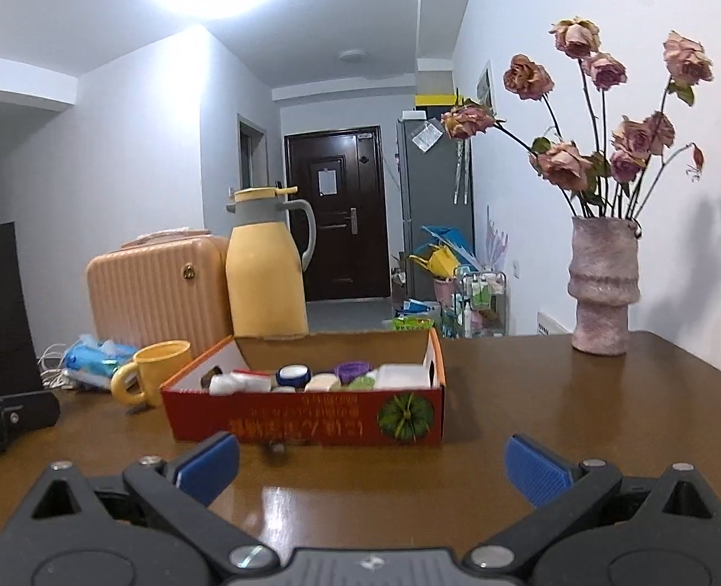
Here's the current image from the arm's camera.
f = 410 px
[request] depth from camera for point (452, 288)
Tell me briefly.
[reply] That's 2.61 meters.
[request] Checking: how far is point (350, 86) from my camera right now? Tell me briefly.
[reply] Looks like 4.40 meters.
[request] depth of point (259, 319)
Tell me briefly.
[reply] The camera is 0.70 meters from point (259, 319).
[request] Now determine: point (294, 156) or point (576, 56), which is farther from the camera? Tell me briefly.
[reply] Looks like point (294, 156).
[request] what is distance between point (52, 209) and point (576, 56)
Tell me briefly.
[reply] They're about 3.97 meters apart.
